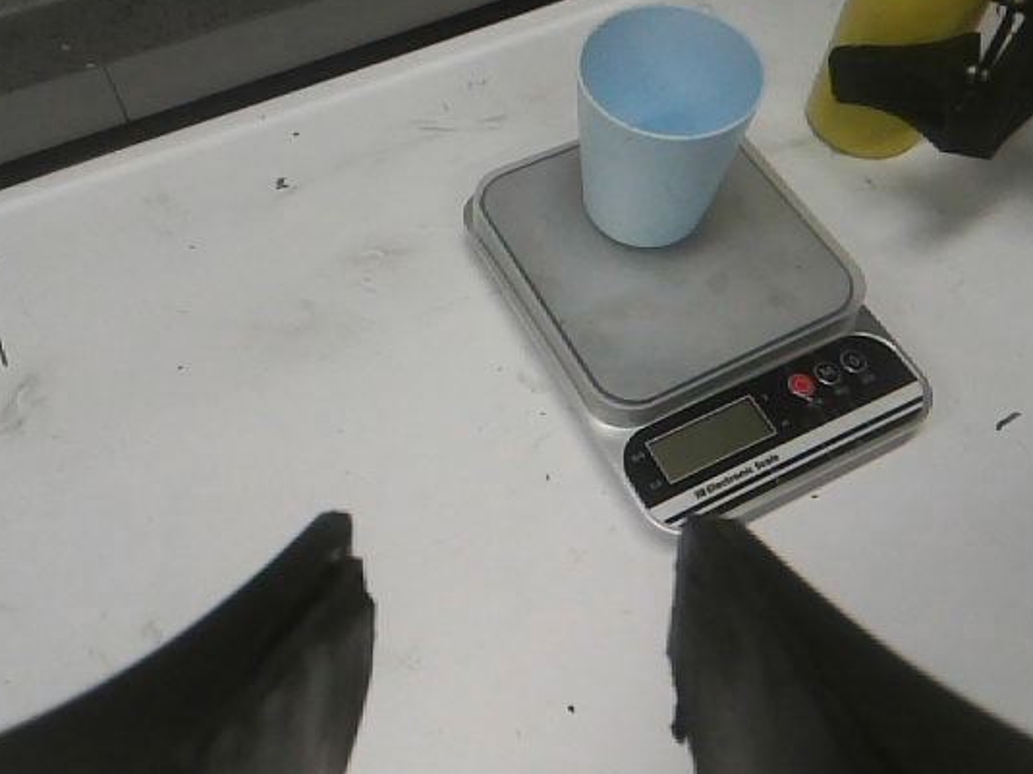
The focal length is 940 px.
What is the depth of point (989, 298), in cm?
47.3
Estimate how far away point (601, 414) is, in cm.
40.1
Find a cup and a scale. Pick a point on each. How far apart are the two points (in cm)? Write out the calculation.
Cup: pixel (670, 78), depth ≈ 41.5 cm
Scale: pixel (730, 377), depth ≈ 41.0 cm
Difference in the image plane ≈ 13.3 cm
Depth difference = 41.5 − 41.0 = 0.5 cm
Total distance = √(difference in the image plane² + depth difference²) = √(13.3² + 0.5²) = 13.3 cm
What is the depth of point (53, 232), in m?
0.47
